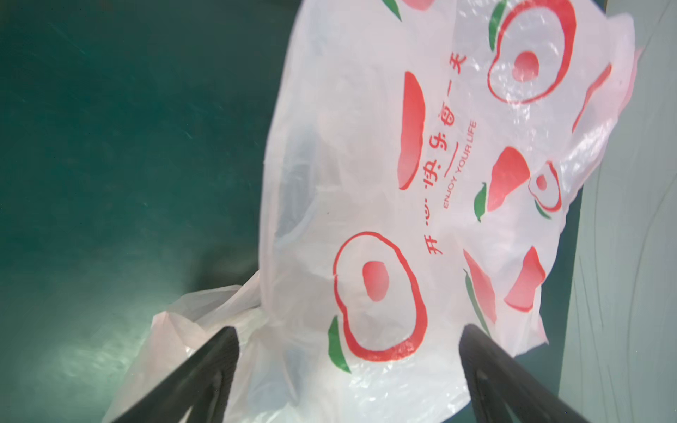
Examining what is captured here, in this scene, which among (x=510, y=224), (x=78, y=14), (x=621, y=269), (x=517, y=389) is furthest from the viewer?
(x=621, y=269)

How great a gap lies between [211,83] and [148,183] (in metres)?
0.086

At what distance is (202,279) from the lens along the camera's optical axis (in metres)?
0.193

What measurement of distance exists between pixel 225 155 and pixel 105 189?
0.272 feet

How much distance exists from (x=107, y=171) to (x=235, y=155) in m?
0.086

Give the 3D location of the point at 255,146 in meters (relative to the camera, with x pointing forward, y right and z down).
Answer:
(0.199, -0.075, -0.046)

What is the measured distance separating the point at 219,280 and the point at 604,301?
50.5 centimetres

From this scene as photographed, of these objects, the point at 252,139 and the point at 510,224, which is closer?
the point at 252,139

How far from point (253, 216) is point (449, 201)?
0.573ft

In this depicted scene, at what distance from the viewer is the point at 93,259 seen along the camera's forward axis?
0.559ft

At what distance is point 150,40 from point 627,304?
0.598m

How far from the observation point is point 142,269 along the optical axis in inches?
7.08

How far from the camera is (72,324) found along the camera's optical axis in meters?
0.169

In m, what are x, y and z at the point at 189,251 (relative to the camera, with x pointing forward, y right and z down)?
(0.189, -0.125, 0.035)

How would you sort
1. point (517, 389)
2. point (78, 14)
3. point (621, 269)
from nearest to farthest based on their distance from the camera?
point (517, 389)
point (78, 14)
point (621, 269)

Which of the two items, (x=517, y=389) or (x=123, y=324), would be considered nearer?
(x=517, y=389)

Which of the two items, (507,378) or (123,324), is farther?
(123,324)

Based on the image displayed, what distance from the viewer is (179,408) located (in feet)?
0.201

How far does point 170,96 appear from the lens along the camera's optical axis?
7.04 inches

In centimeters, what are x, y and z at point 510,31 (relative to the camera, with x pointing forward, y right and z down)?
(17.8, 12.4, -12.2)

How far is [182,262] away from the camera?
0.188 m

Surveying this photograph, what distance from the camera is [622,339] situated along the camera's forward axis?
1.058ft

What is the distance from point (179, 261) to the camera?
0.613 ft
